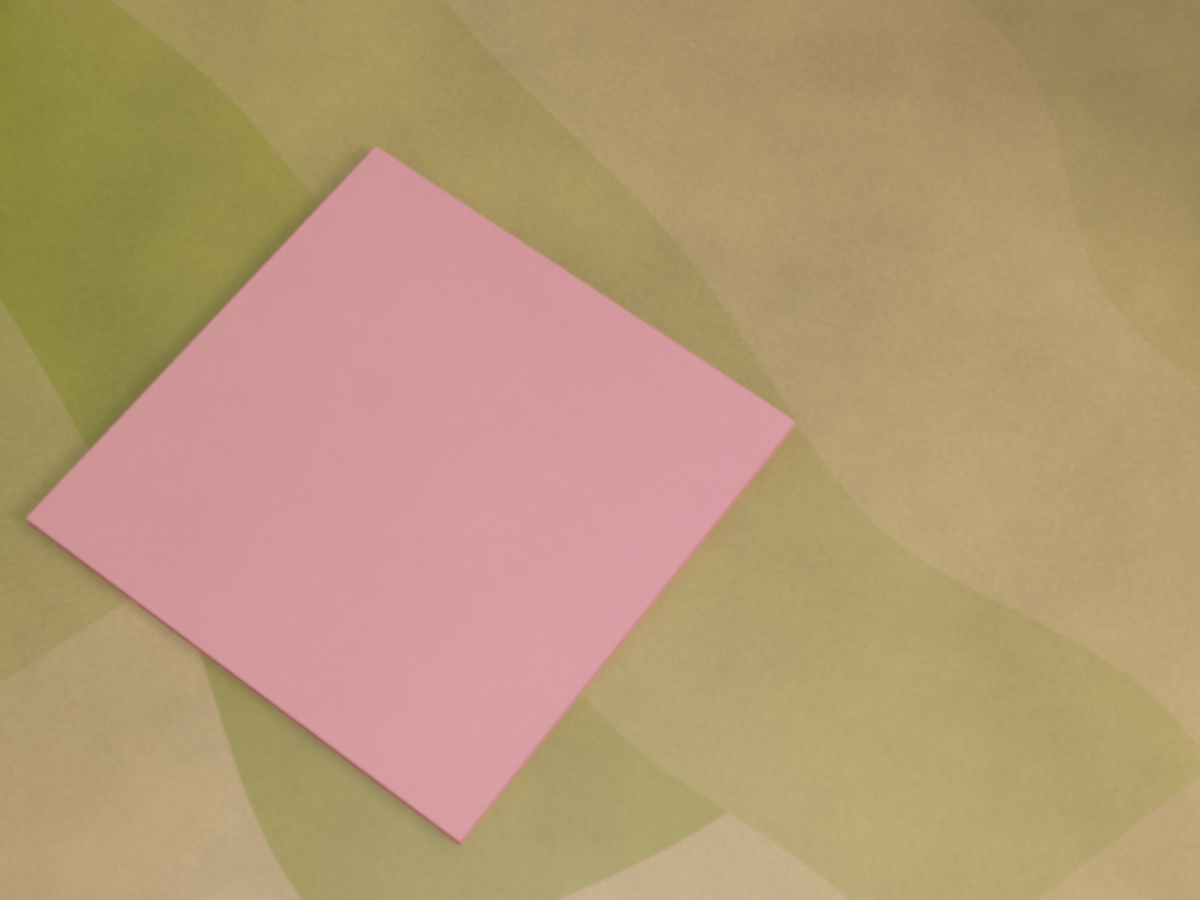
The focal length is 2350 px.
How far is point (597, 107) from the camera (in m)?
0.38
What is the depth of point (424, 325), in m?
0.36
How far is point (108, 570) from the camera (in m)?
0.34
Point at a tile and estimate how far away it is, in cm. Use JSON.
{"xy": [414, 488], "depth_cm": 34.6}
